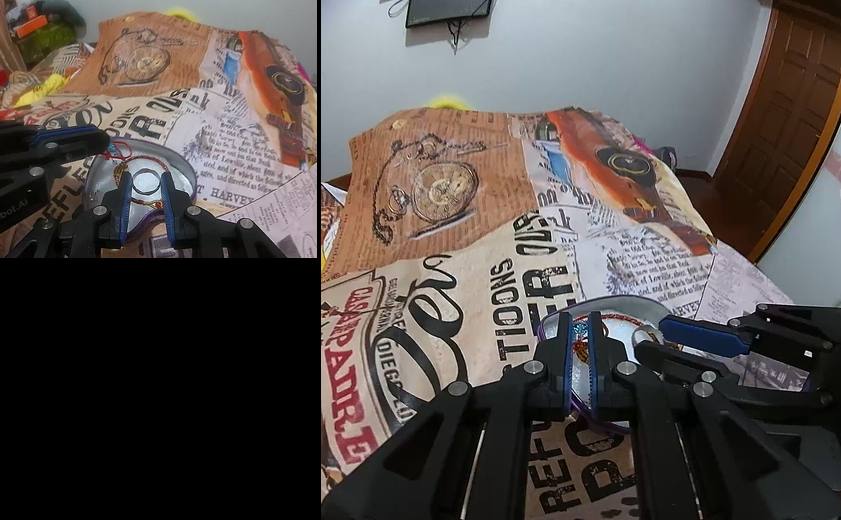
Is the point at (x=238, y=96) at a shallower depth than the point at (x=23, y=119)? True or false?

False

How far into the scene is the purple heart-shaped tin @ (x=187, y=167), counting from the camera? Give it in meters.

0.149 m

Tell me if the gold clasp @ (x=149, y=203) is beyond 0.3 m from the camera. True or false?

False

